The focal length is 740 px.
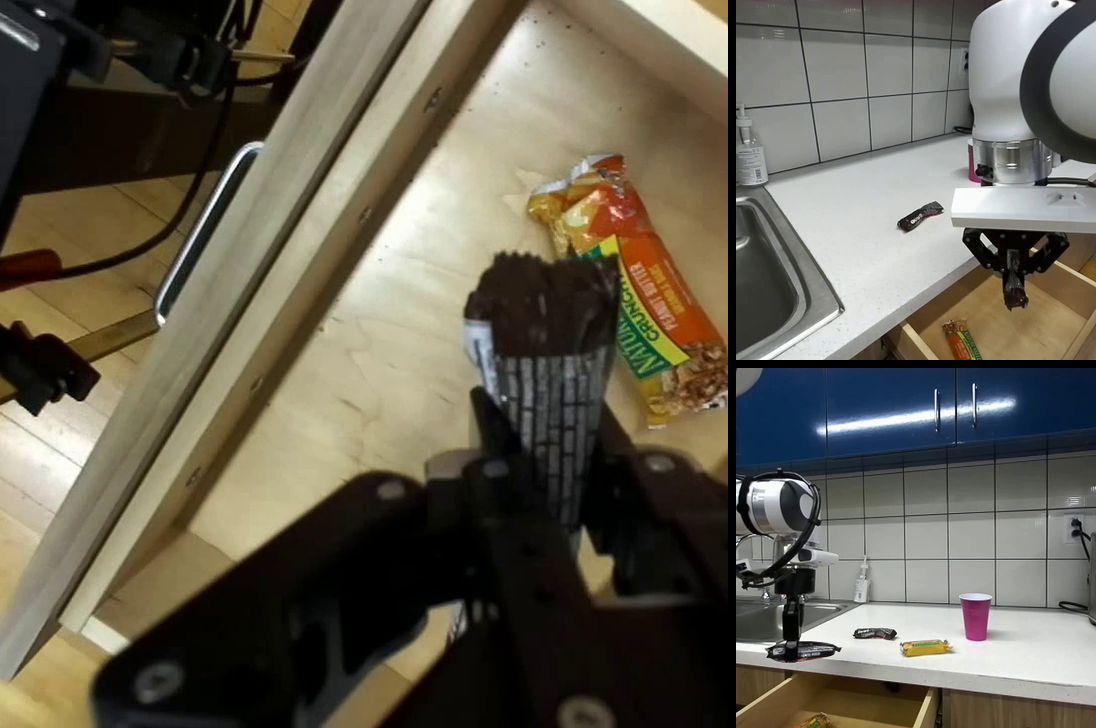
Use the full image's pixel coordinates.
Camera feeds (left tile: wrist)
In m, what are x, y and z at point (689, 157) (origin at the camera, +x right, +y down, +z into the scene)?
(0.146, -0.093, 0.324)

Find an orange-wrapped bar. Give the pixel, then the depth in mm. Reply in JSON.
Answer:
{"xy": [664, 294], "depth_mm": 319}

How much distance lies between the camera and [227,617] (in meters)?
0.093

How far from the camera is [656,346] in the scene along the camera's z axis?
1.075ft

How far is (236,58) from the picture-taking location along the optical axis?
39.7cm

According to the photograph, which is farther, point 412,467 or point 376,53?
point 412,467

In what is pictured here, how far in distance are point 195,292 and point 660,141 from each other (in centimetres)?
21.4

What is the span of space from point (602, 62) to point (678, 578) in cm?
28.1

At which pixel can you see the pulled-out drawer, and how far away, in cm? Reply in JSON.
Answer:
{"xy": [375, 368], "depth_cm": 38.8}

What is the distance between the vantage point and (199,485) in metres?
0.434

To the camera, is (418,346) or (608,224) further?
(418,346)

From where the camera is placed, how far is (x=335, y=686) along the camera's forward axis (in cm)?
10.8

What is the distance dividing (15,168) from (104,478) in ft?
0.458

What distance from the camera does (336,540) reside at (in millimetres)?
108

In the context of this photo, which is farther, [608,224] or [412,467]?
[412,467]

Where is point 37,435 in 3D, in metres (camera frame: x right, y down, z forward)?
(-0.567, 0.126, 1.321)

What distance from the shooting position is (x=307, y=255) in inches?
11.10

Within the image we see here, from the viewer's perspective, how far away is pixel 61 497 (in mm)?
1351

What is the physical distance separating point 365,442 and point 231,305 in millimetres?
149

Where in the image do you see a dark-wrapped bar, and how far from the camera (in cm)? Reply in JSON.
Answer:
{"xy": [542, 318], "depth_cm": 14.0}
